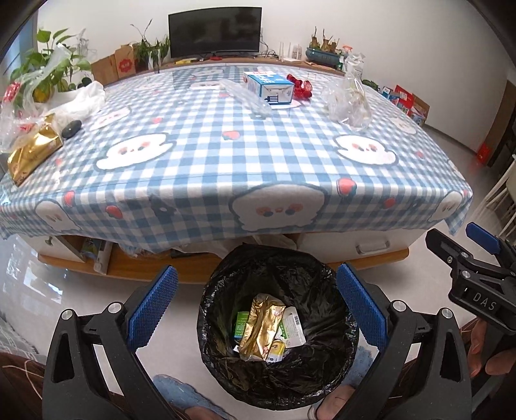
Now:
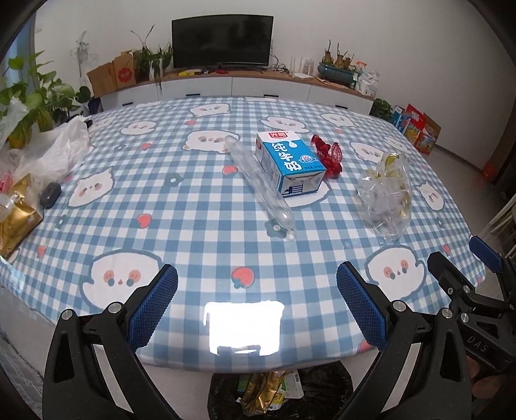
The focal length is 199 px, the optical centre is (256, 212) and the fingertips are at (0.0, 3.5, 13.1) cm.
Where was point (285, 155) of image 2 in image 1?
[264, 79]
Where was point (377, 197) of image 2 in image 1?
[338, 100]
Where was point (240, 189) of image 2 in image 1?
[231, 102]
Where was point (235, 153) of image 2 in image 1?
[228, 85]
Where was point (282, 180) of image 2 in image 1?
[261, 89]
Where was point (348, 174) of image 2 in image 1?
[318, 100]
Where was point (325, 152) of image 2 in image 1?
[298, 85]
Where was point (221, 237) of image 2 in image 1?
[215, 120]
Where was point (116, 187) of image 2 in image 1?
[133, 112]
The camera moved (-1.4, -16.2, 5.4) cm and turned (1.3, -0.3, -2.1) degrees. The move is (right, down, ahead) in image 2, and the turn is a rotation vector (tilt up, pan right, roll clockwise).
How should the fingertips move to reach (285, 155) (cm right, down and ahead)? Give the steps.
Same point in image 1: (264, 79)
Lens distortion: too large to triangulate
Estimated depth ≈ 25.9 cm
Right of the camera ≈ 4.0 cm
Down from the camera ≈ -7.6 cm
From the fingertips = (right, down, depth) − fingertips = (4.0, -7.6, 25.9) − (0.0, 3.5, 13.1) = (4.0, -11.1, 12.8) cm
Would closing now pinch that exact spot? no
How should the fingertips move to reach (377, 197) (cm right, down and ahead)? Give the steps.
Same point in image 1: (338, 100)
Lens distortion: too large to triangulate
Estimated depth ≈ 22.6 cm
Right of the camera ≈ 15.9 cm
Down from the camera ≈ -1.9 cm
From the fingertips = (right, down, depth) − fingertips = (15.9, -1.9, 22.6) − (0.0, 3.5, 13.1) = (15.9, -5.4, 9.5) cm
Would closing now pinch that exact spot? no
